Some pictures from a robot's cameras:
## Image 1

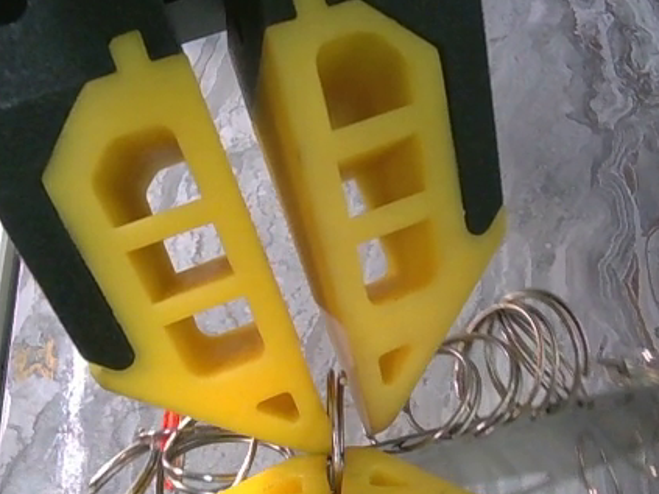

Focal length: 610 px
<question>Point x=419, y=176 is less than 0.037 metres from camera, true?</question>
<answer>nope</answer>
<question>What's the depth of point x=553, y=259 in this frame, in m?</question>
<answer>approximately 0.265 metres</answer>
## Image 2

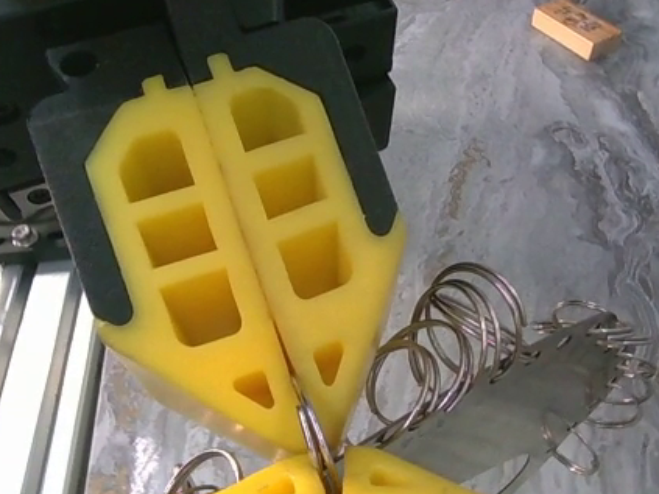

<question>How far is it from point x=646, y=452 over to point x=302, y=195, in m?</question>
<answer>approximately 0.222 metres</answer>
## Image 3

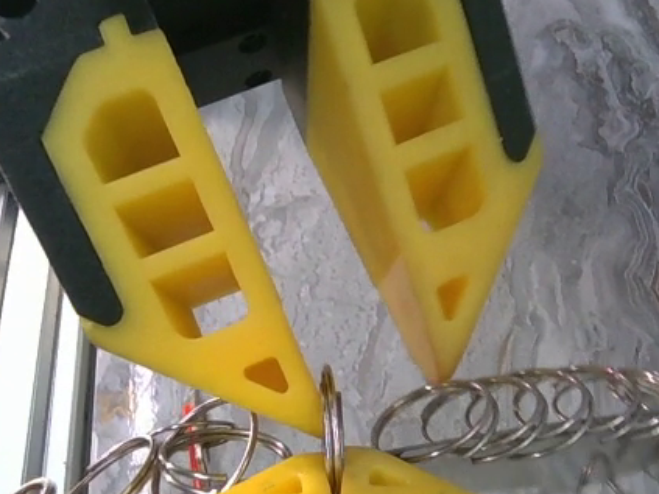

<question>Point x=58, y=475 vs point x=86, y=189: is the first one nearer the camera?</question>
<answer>nope</answer>
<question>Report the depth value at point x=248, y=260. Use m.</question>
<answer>approximately 0.084 metres</answer>
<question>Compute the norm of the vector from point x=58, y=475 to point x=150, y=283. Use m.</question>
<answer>approximately 0.210 metres</answer>
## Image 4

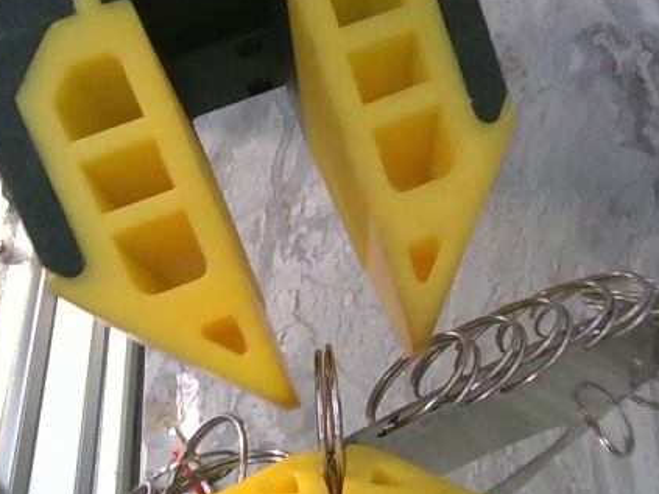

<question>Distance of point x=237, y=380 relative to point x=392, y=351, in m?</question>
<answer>approximately 0.188 metres</answer>
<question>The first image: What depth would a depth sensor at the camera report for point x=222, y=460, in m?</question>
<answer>approximately 0.224 metres</answer>
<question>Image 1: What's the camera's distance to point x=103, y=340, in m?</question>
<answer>approximately 0.073 metres</answer>
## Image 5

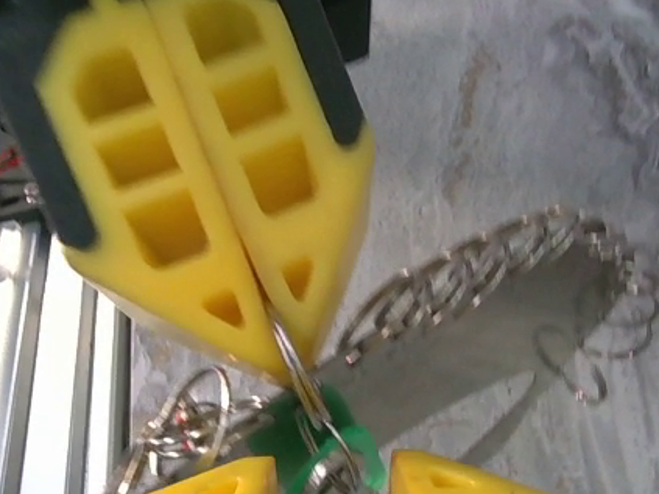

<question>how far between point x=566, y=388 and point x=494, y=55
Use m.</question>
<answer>approximately 0.208 metres</answer>
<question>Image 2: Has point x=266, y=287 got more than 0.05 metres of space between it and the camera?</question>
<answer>yep</answer>
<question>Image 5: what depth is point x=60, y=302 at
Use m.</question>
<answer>approximately 0.309 metres</answer>
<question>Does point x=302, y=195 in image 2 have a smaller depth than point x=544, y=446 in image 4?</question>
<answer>yep</answer>
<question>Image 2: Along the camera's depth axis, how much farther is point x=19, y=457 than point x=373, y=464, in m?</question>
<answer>approximately 0.183 metres</answer>
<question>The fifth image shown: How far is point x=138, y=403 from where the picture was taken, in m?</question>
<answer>approximately 0.270 metres</answer>
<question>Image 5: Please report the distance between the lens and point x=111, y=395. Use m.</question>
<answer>approximately 0.276 metres</answer>
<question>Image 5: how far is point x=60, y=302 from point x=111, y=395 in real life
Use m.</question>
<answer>approximately 0.064 metres</answer>
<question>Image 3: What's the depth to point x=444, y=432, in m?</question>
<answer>approximately 0.249 metres</answer>
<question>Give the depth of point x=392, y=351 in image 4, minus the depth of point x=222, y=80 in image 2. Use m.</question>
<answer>0.167 metres</answer>
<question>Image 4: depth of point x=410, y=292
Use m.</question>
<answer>approximately 0.090 metres</answer>
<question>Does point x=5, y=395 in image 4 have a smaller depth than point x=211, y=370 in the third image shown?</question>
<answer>nope</answer>
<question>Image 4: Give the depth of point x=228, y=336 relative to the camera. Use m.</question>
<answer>approximately 0.089 metres</answer>
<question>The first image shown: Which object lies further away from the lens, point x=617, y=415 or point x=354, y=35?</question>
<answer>point x=617, y=415</answer>
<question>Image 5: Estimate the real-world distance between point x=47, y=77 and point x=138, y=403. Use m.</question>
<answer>approximately 0.206 metres</answer>
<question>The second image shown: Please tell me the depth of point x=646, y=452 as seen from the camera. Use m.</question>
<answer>approximately 0.252 metres</answer>
